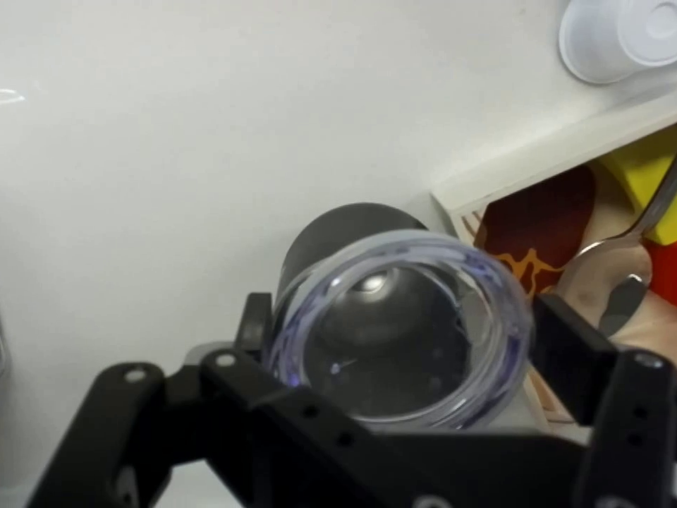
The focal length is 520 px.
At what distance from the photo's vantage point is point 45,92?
11.22 inches

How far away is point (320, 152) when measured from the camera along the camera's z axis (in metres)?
0.292

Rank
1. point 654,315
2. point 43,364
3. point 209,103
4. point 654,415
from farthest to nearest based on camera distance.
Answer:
point 43,364
point 654,315
point 209,103
point 654,415

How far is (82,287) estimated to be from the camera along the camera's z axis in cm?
32.0

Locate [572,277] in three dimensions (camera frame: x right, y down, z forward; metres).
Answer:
(0.127, 0.013, 0.293)

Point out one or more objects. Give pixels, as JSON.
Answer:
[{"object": "clear lid", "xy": [399, 336]}]

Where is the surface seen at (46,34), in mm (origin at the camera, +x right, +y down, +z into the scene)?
(-162, -121, 276)

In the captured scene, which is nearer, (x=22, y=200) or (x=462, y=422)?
(x=462, y=422)

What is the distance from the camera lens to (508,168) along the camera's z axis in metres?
0.271

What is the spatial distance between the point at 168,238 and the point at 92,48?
0.114 metres

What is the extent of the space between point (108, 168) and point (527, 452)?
278 millimetres

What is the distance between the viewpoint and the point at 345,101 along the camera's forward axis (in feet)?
0.931

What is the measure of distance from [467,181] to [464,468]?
213 millimetres

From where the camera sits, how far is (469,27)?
0.272m

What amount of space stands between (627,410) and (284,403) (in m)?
0.061

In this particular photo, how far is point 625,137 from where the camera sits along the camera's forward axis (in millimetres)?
231

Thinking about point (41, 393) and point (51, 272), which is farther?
point (41, 393)

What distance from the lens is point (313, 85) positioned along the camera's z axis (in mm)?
282
